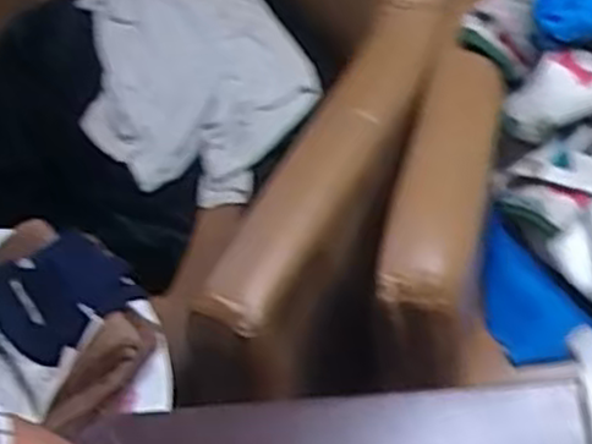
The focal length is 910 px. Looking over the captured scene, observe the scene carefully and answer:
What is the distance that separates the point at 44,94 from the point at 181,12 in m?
0.195

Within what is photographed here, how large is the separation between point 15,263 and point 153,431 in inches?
12.34

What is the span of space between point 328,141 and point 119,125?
25.0 cm

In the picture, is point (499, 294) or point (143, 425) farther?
point (499, 294)

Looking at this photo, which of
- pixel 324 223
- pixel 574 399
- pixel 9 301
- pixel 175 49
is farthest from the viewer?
pixel 175 49

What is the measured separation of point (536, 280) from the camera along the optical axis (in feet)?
3.194

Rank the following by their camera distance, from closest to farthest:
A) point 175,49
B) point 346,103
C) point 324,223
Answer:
point 324,223 → point 346,103 → point 175,49

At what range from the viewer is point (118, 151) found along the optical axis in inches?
40.10

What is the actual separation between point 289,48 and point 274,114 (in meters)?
0.089

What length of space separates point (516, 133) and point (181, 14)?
42.6cm

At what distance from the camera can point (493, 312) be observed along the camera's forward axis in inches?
39.69

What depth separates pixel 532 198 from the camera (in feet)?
3.088

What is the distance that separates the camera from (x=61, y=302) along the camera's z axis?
0.793 meters

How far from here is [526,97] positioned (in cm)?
91.0

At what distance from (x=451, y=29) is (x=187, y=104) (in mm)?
319

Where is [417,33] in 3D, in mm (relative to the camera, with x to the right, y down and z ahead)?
(133, -205, 988)

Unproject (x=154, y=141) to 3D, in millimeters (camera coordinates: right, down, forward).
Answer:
(-158, -90, 1012)

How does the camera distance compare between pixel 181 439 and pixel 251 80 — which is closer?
pixel 181 439

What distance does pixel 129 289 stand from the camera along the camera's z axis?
0.826 m

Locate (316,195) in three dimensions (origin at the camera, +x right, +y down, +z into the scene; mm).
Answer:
(20, -26, 886)

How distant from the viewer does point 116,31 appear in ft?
3.466

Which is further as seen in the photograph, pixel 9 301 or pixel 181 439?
pixel 9 301

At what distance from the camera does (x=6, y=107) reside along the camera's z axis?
1.122 metres
